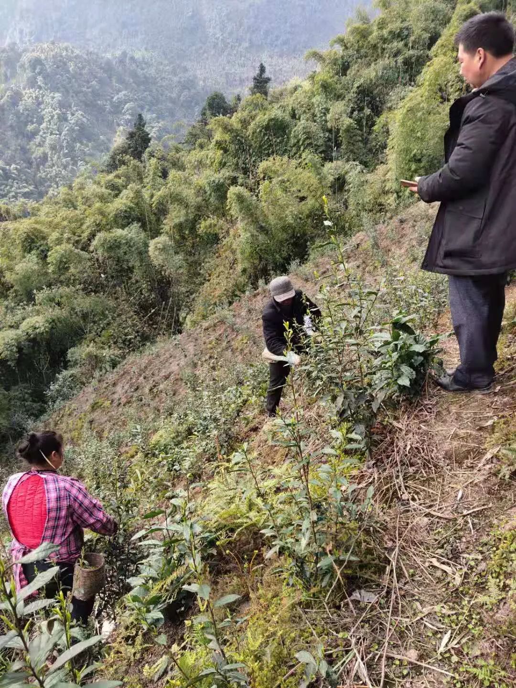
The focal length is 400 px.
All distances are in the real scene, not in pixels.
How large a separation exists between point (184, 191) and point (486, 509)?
15949 mm

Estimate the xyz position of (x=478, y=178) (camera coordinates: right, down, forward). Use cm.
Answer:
(87, -65, 157)

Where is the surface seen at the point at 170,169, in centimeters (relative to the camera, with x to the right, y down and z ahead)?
(-427, -853, 1945)

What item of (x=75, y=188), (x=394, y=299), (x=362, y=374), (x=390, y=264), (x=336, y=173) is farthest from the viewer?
(x=75, y=188)

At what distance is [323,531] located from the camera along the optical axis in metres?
1.47

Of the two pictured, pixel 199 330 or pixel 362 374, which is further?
pixel 199 330

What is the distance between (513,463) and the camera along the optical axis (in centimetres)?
149

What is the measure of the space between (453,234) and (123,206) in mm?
16687

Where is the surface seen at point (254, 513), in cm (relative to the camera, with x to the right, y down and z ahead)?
(-2, 77, 180)

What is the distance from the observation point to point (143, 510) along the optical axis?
2967 millimetres

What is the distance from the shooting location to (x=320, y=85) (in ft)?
51.5

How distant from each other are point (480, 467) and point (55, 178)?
2210 inches

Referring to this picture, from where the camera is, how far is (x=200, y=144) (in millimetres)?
20859

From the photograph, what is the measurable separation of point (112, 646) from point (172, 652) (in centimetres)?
37

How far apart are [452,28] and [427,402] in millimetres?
15917

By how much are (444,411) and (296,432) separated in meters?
0.83

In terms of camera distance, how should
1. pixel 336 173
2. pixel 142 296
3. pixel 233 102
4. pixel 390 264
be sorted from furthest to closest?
pixel 233 102 → pixel 142 296 → pixel 336 173 → pixel 390 264

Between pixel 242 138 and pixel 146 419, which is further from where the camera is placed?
pixel 242 138

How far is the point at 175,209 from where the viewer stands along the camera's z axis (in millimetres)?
15469

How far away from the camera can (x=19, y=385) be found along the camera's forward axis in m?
13.5

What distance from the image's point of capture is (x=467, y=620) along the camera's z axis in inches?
46.3

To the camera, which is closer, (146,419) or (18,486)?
(18,486)

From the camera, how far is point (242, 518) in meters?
1.85
